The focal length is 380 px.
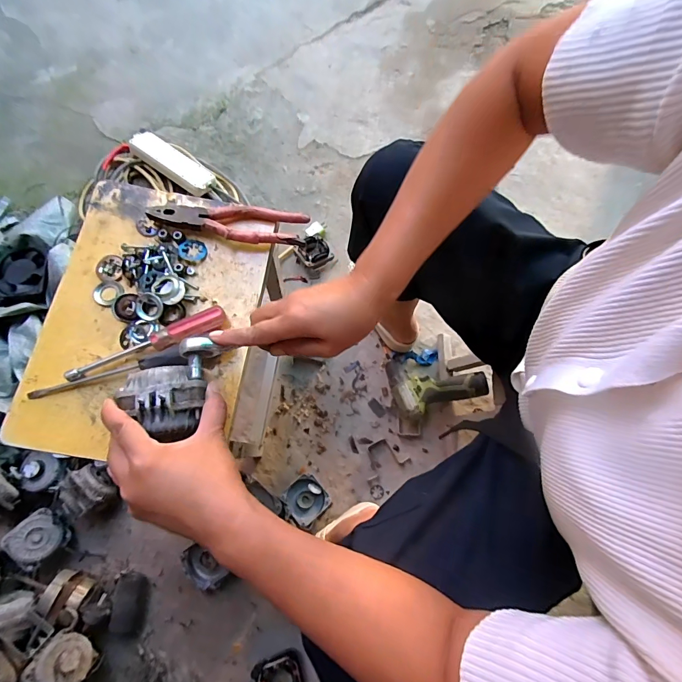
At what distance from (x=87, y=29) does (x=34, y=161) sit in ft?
1.62

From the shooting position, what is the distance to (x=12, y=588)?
701 mm

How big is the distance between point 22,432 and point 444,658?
0.45 m

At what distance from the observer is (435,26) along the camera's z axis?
118.0 centimetres

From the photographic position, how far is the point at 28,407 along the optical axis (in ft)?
1.35

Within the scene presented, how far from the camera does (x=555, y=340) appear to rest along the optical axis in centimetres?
29.3

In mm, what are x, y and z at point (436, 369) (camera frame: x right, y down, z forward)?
(223, 66, 898)

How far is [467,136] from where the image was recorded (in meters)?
0.31

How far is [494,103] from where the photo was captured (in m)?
0.30

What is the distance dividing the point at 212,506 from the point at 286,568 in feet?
0.24

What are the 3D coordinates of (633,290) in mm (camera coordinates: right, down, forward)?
(167, -29, 220)

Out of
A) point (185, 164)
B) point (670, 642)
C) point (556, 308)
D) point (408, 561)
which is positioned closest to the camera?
point (670, 642)

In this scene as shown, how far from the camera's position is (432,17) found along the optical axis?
1.20m

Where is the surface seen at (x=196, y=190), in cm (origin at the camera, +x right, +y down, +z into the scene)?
(-36.2, -37.9, 96.4)

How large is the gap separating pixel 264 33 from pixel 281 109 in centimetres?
35.3

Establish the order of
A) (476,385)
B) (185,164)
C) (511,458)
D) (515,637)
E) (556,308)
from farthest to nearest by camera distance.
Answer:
1. (185,164)
2. (476,385)
3. (511,458)
4. (556,308)
5. (515,637)

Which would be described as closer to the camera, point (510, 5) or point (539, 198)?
point (539, 198)

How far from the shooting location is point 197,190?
3.161 feet

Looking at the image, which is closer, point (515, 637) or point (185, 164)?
point (515, 637)

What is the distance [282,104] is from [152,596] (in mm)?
1250

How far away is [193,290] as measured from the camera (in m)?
0.46

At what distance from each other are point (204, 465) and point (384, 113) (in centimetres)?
115.8

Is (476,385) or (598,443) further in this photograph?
(476,385)
